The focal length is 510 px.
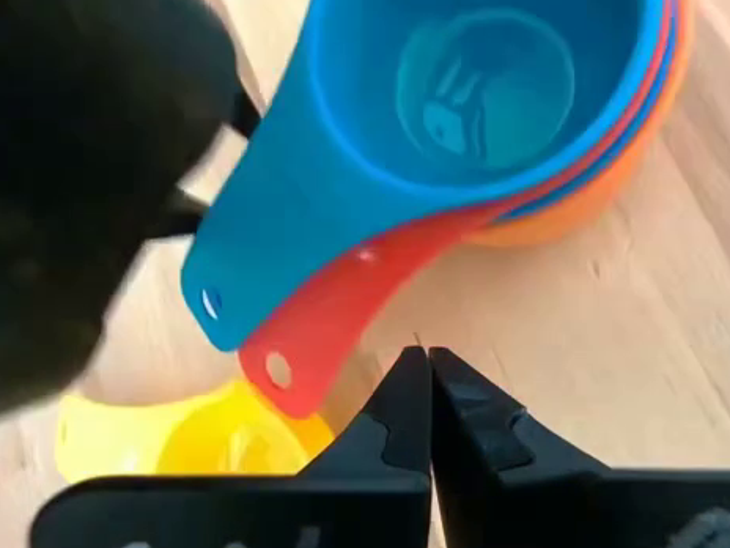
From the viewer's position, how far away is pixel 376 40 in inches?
4.71

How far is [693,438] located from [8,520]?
0.959 ft

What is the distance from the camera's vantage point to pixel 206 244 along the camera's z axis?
134 millimetres

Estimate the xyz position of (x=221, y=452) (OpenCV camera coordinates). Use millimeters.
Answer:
(-50, 63, 180)

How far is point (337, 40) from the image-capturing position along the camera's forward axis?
0.376ft

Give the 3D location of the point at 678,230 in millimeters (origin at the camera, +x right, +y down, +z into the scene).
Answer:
(89, -12, 141)

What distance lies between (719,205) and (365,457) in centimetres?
13.1

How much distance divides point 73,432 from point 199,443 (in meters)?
0.060

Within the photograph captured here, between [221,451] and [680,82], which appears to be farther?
[221,451]

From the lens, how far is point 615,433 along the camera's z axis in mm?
143

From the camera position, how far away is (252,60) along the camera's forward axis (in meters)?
0.212

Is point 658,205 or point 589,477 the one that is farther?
point 658,205

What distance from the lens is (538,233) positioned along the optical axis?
15.5 cm

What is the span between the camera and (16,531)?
0.802ft

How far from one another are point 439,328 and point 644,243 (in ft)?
0.218

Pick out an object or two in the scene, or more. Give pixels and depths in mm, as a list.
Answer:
- light blue measuring cup [486,71]: 127 mm
- red cup [354,292]: 120 mm

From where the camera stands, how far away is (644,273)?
0.144 metres

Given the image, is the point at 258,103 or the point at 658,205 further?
the point at 258,103
